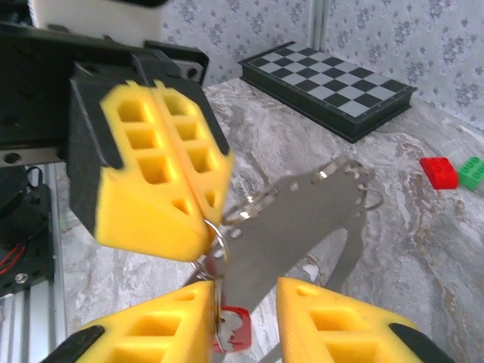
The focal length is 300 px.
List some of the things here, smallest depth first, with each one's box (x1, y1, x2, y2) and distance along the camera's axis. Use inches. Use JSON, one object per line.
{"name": "red toy brick", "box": [420, 157, 458, 189], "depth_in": 17.4}
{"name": "black checkered chessboard", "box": [240, 42, 415, 141], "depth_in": 22.0}

